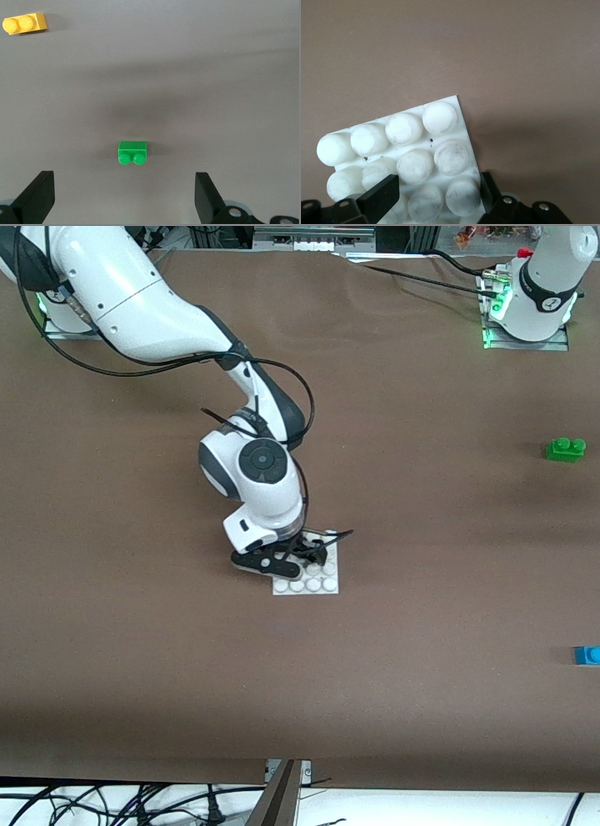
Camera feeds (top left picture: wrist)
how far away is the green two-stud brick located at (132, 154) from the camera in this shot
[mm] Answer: 516
